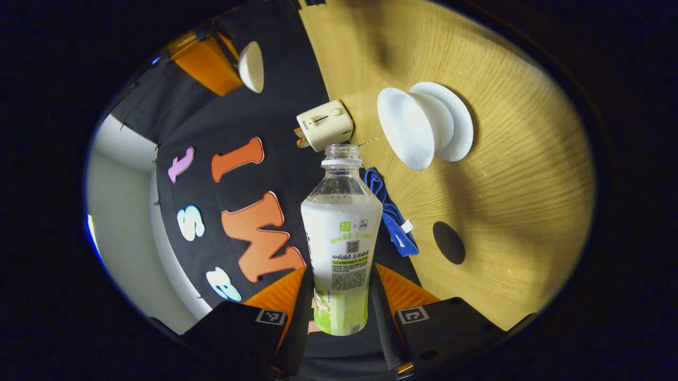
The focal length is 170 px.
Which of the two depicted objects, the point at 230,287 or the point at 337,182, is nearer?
the point at 337,182

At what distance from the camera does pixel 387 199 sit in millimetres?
514

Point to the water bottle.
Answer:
[341, 238]

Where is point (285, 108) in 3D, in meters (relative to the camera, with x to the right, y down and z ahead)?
(-0.239, -0.433, 0.643)

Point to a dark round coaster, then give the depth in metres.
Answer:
(448,243), 0.252 metres

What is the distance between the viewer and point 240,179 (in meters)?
0.65

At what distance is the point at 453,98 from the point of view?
9.9cm

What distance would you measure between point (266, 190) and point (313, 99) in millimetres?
498

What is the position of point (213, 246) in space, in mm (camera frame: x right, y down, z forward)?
(-604, 290, 614)

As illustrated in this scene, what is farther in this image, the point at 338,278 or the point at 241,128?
the point at 241,128

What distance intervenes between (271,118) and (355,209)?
2.430 feet

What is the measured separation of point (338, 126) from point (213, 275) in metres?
1.00

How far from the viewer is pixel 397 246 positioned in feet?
1.83

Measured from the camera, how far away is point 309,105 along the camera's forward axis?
650mm

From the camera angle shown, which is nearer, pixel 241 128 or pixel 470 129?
pixel 470 129

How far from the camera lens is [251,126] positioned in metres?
0.65

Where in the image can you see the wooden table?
(509, 174)

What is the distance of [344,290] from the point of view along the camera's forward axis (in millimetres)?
107

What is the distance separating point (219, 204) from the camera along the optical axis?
24.91 inches

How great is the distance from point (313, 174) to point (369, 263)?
1.870 feet
